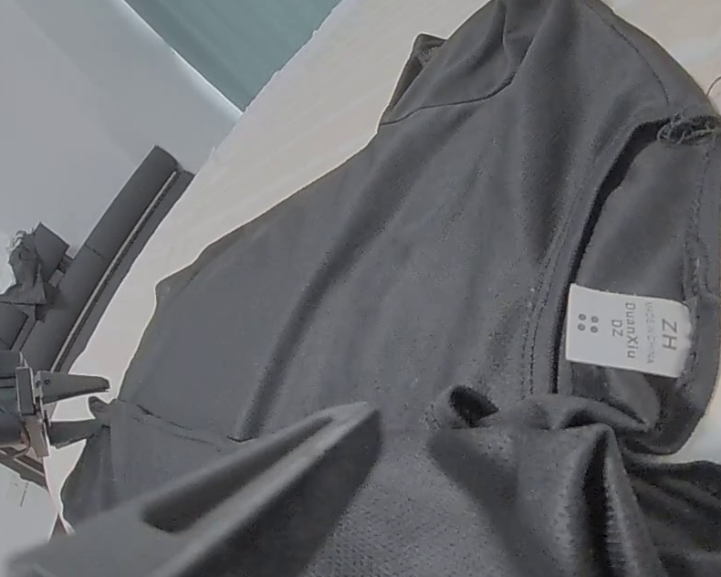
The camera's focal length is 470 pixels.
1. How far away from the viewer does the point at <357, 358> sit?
21.1 cm
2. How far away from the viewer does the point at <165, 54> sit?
236.2 cm
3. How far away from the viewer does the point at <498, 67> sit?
24.4 cm
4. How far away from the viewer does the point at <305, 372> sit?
23.8 cm
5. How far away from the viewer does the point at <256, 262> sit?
38.1 cm
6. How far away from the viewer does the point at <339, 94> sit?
53.6 cm
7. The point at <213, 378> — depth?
32.7 cm
